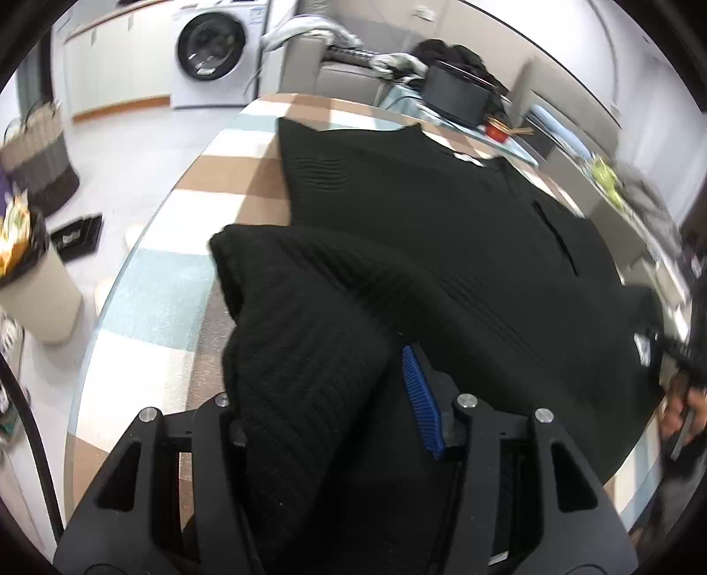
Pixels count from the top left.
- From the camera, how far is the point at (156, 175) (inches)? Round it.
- Roughly 40in from the viewpoint.
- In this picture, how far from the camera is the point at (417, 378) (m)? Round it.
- It's 0.09m away.
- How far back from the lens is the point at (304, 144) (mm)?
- 251mm from the camera.
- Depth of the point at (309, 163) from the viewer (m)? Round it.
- Roughly 0.23m from the viewpoint.
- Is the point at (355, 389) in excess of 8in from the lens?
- Nope.
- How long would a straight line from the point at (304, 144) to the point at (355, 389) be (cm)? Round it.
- Straight line: 24cm.
